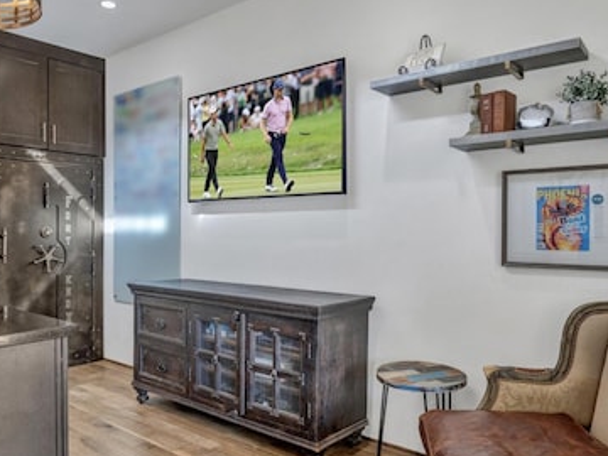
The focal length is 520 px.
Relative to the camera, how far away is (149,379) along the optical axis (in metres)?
3.45

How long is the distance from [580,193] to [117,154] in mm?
3737

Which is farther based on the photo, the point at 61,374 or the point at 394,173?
the point at 394,173

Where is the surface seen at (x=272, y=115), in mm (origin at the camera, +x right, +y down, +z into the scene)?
(-216, -738, 3431)

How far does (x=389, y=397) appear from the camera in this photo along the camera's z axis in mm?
2923

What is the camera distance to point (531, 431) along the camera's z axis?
1.93 meters

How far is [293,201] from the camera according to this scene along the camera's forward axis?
11.2 ft

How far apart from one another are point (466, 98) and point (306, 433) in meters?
1.92

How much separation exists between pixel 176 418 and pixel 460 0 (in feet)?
9.73

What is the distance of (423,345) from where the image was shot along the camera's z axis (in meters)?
2.84

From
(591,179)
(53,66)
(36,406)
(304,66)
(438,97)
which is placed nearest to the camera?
(36,406)

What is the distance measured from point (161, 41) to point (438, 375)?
3.44 m

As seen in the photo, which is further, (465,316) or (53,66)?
(53,66)

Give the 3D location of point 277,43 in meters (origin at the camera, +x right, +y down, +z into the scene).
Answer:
(-0.19, -1.24, 3.52)

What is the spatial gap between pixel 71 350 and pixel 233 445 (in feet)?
7.46

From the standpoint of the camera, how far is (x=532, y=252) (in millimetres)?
2527

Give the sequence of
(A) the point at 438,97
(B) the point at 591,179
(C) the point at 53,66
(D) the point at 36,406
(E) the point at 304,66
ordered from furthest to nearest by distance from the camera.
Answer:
1. (C) the point at 53,66
2. (E) the point at 304,66
3. (A) the point at 438,97
4. (B) the point at 591,179
5. (D) the point at 36,406

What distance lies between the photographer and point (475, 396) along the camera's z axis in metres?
2.68

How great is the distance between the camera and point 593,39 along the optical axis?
2419 mm

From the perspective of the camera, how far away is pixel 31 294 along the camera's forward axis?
4.23 meters

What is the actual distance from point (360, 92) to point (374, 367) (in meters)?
1.63

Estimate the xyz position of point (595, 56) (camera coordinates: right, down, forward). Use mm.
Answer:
(1288, -759, 2417)

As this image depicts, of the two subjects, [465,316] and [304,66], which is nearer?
[465,316]
